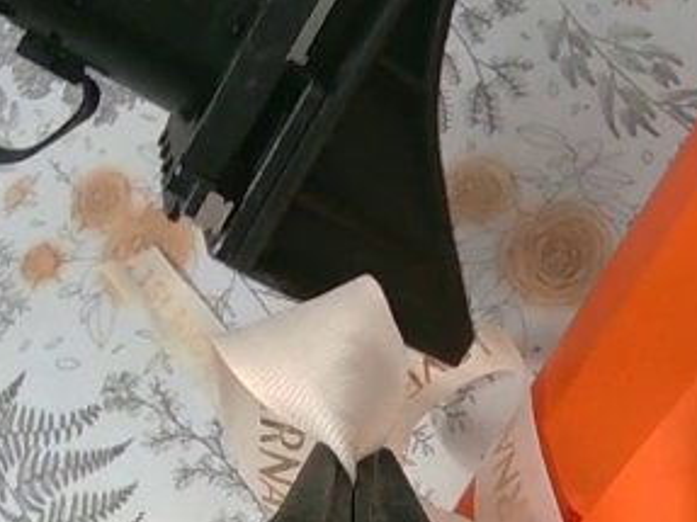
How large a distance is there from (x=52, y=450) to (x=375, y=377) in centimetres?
28.2

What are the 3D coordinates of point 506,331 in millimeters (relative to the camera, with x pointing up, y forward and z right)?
(-24, 327, 54)

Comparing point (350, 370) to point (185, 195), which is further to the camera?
point (185, 195)

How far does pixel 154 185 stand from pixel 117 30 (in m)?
0.20

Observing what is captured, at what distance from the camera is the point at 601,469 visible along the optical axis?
21.9 cm

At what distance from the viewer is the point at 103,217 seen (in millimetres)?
425

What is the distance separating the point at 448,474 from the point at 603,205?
0.11 m

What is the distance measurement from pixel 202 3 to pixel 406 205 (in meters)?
0.07

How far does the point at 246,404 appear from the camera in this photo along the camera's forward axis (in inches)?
5.47

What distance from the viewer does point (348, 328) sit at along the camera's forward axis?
134mm

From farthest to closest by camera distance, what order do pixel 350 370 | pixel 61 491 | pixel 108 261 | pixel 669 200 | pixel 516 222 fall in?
1. pixel 108 261
2. pixel 61 491
3. pixel 516 222
4. pixel 669 200
5. pixel 350 370

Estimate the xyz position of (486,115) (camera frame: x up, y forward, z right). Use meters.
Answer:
(0.055, 0.370, 0.053)

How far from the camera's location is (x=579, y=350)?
0.818ft

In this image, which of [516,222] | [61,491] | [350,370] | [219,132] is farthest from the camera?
[61,491]

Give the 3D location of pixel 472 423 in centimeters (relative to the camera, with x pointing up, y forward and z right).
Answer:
(-5.5, 31.6, 4.1)

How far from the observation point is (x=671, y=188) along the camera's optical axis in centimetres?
26.4

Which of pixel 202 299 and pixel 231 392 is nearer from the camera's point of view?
pixel 231 392

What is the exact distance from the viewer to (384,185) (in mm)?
249

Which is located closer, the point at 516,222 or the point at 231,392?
the point at 231,392

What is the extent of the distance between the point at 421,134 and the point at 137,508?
0.19 m

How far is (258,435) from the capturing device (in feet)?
0.47

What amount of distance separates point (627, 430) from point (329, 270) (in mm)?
86

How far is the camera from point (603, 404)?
0.748 feet
